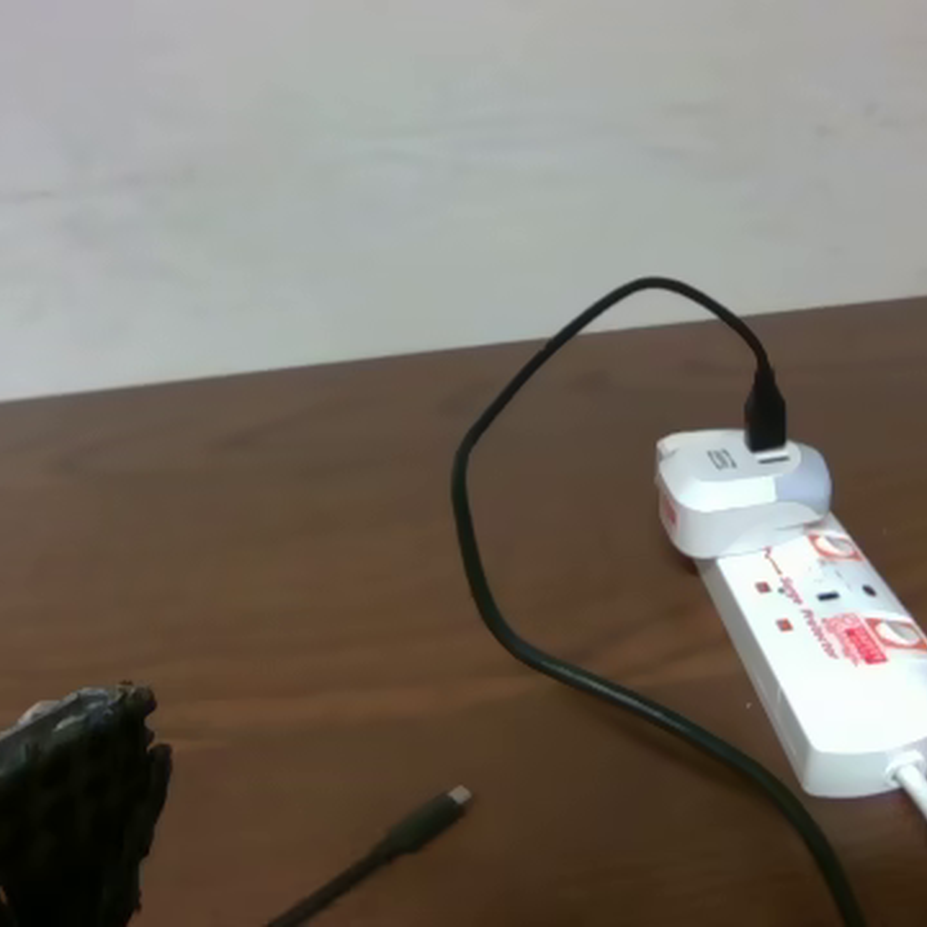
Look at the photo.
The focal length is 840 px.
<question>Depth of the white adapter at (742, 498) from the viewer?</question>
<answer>About 0.340 m</answer>
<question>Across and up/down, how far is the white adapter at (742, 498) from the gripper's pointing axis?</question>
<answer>0.078 m right, 0.085 m down</answer>
